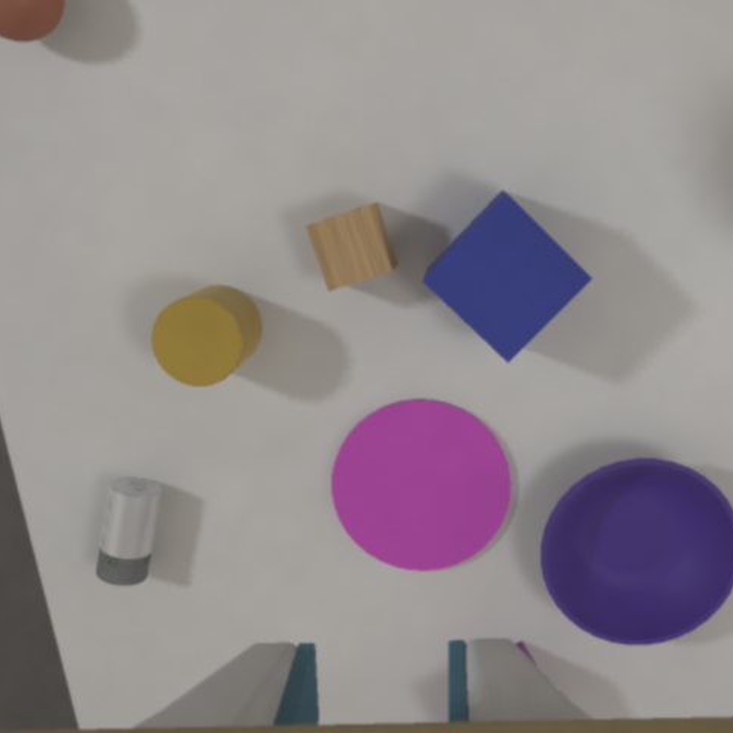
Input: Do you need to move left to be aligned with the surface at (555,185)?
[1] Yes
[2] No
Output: 2
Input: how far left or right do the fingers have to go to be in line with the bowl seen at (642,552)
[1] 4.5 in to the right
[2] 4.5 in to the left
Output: 1
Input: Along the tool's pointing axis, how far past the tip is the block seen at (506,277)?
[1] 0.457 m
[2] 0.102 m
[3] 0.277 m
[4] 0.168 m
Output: 3
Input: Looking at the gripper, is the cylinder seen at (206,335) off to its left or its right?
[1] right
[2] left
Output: 2
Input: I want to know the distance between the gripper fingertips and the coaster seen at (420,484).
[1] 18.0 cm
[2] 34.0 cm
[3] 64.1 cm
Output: 2
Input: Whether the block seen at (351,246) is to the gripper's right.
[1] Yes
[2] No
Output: 2
